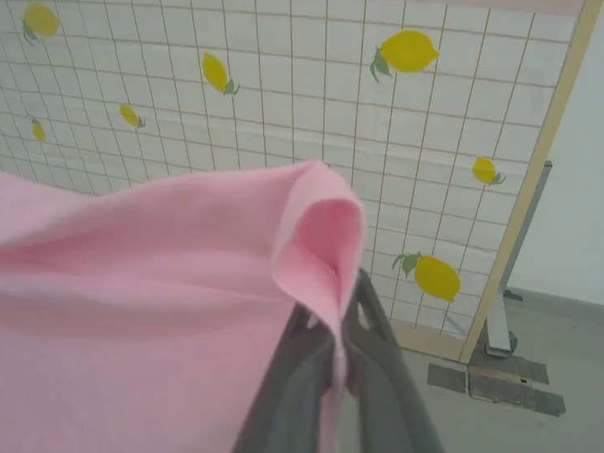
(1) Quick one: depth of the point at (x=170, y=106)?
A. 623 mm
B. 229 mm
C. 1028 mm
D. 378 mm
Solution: A
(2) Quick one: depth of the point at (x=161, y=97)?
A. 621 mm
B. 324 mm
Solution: A
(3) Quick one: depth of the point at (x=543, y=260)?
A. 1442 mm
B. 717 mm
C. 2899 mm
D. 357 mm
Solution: B
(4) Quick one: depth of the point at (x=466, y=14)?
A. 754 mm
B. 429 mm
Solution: B
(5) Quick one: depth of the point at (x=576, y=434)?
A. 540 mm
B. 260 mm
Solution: A
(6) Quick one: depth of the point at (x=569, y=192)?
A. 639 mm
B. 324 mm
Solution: A
